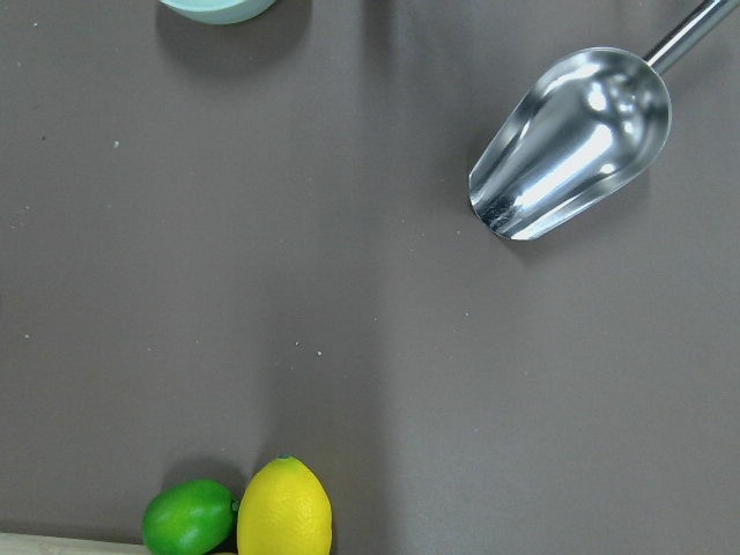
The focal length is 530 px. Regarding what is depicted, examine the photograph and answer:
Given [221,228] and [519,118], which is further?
[221,228]

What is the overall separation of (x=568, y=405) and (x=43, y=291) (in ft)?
1.430

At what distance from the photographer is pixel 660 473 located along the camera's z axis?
0.389 metres

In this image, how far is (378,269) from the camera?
0.422 meters

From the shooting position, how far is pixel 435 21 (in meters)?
0.432

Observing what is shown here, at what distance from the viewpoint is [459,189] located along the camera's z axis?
420 millimetres

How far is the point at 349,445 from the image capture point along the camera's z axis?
0.414 metres

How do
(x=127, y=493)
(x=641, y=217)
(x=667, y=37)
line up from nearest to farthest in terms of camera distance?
1. (x=667, y=37)
2. (x=641, y=217)
3. (x=127, y=493)

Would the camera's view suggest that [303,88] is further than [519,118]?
Yes

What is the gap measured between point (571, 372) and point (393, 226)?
0.175m

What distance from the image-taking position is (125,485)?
0.432 meters

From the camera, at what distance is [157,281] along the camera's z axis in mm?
441

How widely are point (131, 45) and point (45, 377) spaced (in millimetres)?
291

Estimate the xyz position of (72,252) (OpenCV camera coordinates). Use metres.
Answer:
(-0.253, -0.019, 0.452)

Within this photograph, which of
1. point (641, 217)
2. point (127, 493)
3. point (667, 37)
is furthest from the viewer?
point (127, 493)

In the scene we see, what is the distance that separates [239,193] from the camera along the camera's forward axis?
1.440 feet

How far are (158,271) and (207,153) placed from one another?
0.106m

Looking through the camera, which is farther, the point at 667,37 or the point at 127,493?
the point at 127,493

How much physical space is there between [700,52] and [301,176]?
12.68 inches

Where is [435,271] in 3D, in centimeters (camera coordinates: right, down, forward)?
(5.0, -0.4, 41.7)

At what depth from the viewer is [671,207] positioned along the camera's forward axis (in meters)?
0.401

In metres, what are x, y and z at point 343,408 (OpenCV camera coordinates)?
(-0.021, 0.104, 0.417)

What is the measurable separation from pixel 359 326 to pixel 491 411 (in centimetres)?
12.0
